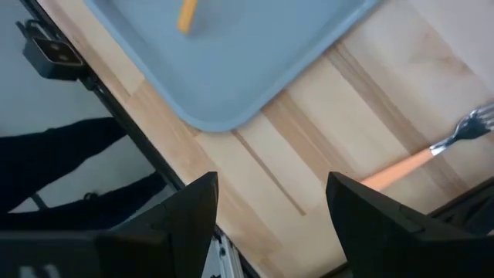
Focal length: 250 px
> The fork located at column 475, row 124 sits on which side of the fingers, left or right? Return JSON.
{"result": "right"}
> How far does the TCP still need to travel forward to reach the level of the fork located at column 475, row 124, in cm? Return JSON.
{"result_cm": 13.2}
